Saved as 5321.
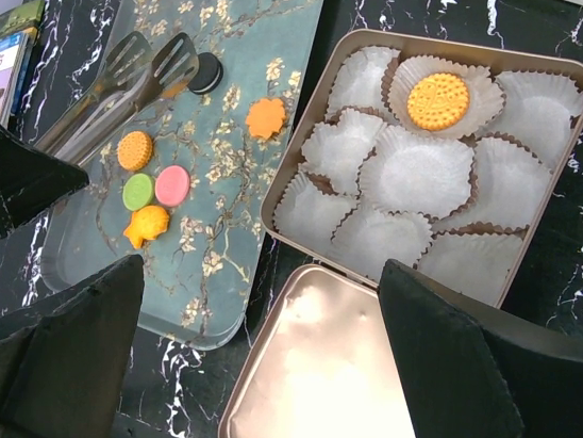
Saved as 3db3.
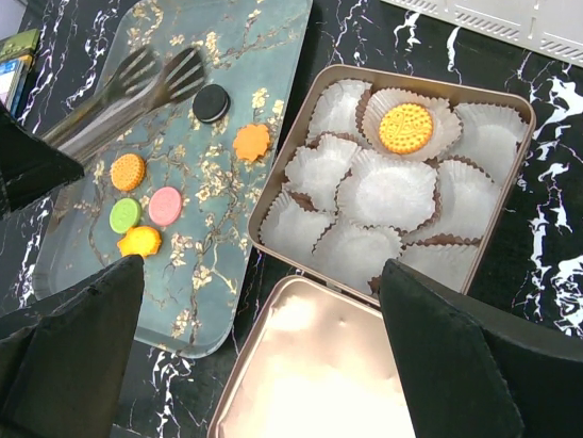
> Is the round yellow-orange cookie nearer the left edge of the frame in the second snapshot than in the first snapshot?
No.
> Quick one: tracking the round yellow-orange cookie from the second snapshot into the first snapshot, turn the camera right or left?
Left.
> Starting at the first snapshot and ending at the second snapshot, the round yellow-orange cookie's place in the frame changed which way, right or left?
Right.
